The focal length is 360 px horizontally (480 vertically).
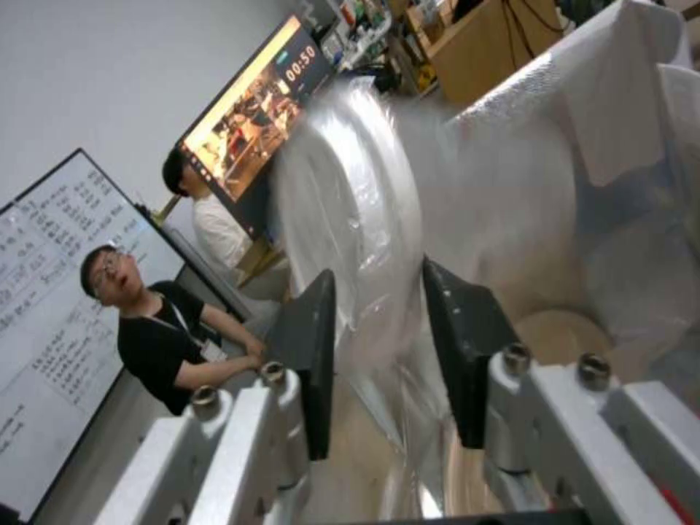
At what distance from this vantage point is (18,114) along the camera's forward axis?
194.8 cm

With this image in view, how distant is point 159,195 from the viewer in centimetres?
244.6

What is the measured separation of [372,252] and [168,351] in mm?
1608

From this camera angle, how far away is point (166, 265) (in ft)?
7.412

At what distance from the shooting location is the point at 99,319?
6.238 ft

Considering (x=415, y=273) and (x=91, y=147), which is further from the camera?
(x=91, y=147)

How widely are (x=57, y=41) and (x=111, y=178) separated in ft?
2.310

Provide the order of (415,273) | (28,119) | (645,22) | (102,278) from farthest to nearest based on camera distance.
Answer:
(28,119)
(102,278)
(645,22)
(415,273)

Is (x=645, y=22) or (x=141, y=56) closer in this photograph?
(x=645, y=22)

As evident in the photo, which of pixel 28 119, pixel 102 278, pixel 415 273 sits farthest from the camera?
pixel 28 119

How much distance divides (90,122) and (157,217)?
59.0cm

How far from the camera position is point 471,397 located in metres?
0.088

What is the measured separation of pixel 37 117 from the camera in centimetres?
201.5

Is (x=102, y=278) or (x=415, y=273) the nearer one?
(x=415, y=273)

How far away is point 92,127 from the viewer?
2227mm

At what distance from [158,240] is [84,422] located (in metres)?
0.871

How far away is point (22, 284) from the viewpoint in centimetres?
170.2

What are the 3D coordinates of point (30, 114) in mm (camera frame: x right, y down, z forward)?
(-1783, -644, 1989)

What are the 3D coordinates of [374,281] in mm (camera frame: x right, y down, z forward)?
(9, 4, 129)

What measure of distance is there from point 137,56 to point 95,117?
549 millimetres

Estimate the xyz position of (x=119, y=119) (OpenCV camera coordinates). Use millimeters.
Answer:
(-1531, -746, 2375)

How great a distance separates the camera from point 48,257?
180.2 centimetres

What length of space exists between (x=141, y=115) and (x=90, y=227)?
2.686 ft
